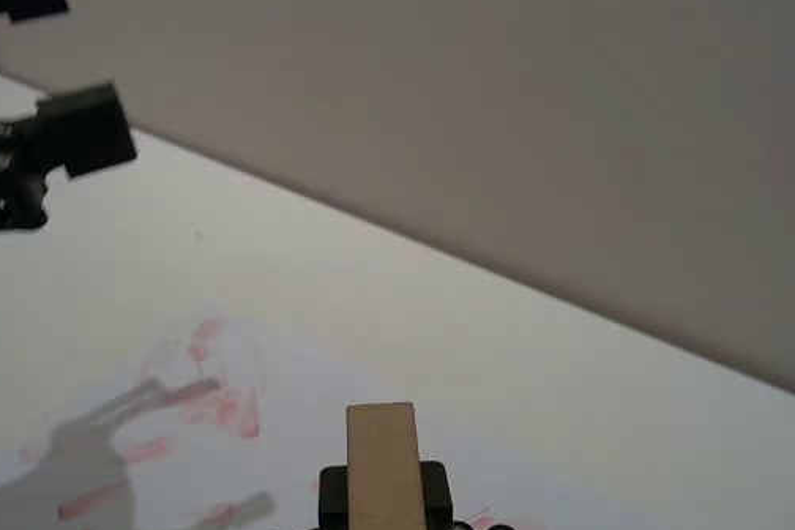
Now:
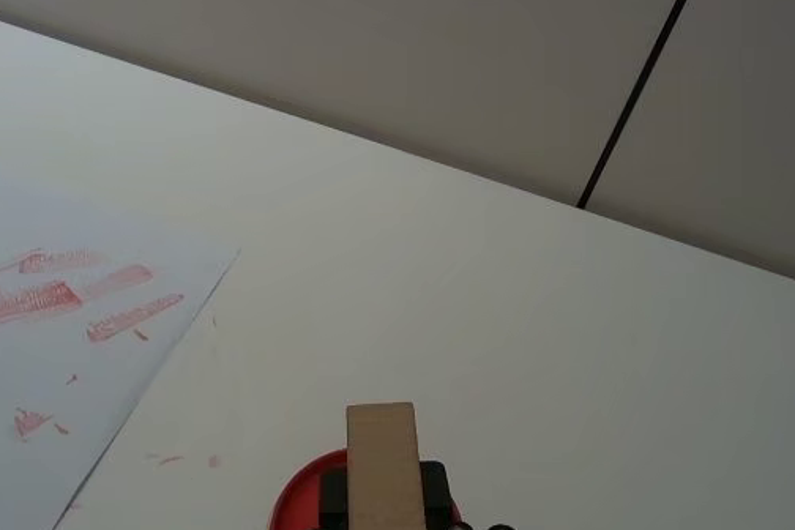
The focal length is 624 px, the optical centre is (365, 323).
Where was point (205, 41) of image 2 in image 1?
[620, 280]
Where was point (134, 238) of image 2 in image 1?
[576, 511]
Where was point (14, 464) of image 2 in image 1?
out of view
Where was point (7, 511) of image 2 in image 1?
out of view
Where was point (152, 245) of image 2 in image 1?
[594, 521]
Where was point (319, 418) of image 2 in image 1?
out of view
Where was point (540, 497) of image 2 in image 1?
out of view
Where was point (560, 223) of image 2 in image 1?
out of view
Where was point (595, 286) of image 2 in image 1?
out of view
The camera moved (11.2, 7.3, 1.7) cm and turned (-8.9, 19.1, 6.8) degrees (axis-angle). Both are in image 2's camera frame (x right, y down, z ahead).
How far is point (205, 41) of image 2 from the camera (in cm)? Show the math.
Match in image 1: (620, 280)
Lens distortion: small
With the camera's turn undone = (620, 280) rotated by (8.9, -19.1, -6.8) degrees = (391, 170)
Disparity in x = 391 − 205 = 186 px
Pixels from centre = 391 − 365 = 26 px
Depth = (focal length × move right − pixels from centre × move ahead) ÷ disparity = (624 × 11.2 − 26 × 1.7) ÷ 186 = (6988.8 − 44.2) ÷ 186 = 6944.6 ÷ 186 = 37.3 cm
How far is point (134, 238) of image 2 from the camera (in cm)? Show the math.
Match in image 1: (576, 511)
Lens distortion: small
With the camera's turn undone = (576, 511) rotated by (8.9, -19.1, -6.8) degrees = (371, 389)
Disparity in x = 371 − 134 = 237 px
Pixels from centre = 371 − 365 = 6 px
Depth = (focal length × move right − pixels from centre × move ahead) ÷ disparity = (624 × 11.2 − 6 × 1.7) ÷ 237 = (6988.8 − 10.2) ÷ 237 = 6978.6 ÷ 237 = 29.4 cm
